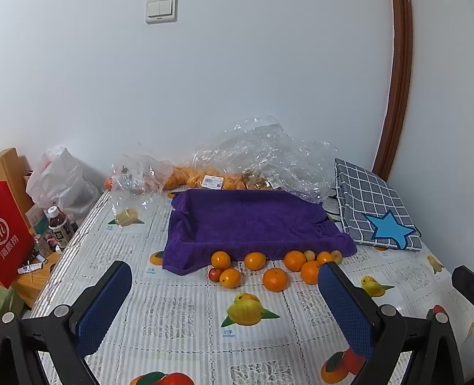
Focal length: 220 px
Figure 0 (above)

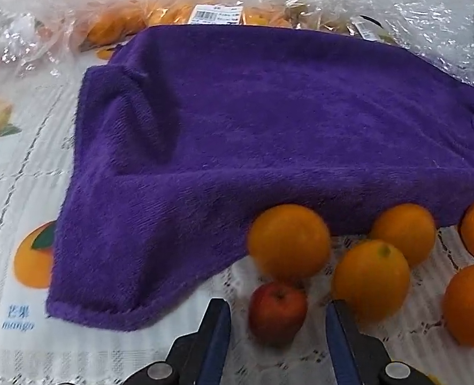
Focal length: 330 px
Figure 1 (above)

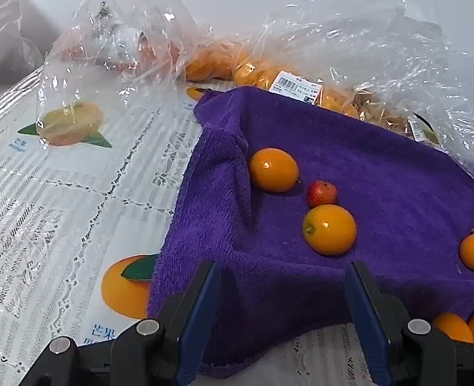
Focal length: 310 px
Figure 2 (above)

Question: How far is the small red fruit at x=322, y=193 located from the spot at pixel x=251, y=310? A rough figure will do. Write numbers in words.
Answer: one hundred fifteen millimetres

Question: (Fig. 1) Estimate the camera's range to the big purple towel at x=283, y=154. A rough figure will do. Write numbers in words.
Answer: one hundred ninety-two millimetres

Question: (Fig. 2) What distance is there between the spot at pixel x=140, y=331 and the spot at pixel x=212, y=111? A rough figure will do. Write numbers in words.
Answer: two hundred thirty-two millimetres

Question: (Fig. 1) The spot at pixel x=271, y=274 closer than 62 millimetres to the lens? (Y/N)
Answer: N

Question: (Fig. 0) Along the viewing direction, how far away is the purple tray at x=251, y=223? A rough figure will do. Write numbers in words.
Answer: four hundred ninety-three millimetres

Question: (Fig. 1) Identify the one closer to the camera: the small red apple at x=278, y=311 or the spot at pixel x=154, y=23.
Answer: the small red apple at x=278, y=311

